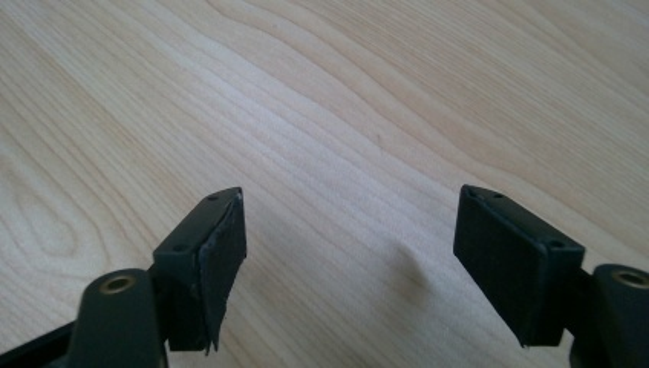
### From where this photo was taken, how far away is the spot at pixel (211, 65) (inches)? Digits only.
5.8

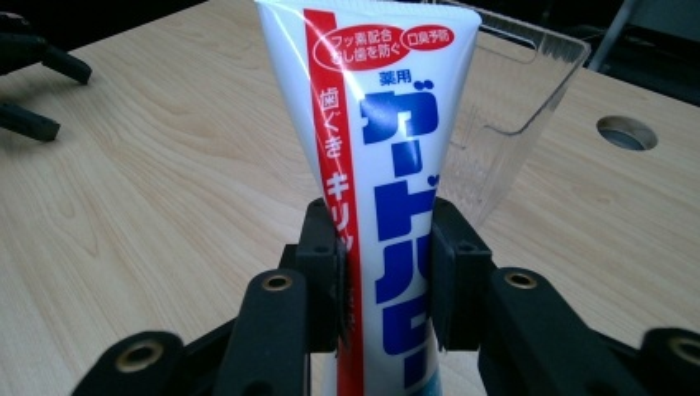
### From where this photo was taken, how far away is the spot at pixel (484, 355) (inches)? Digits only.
2.9

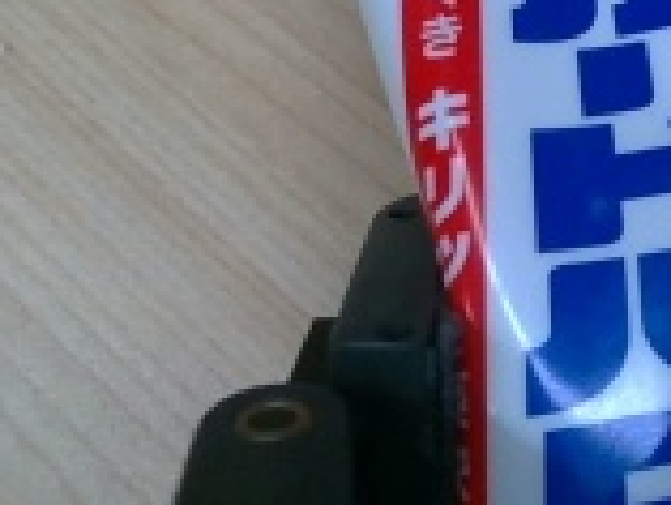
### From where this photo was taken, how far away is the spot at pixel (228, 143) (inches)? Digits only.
4.9

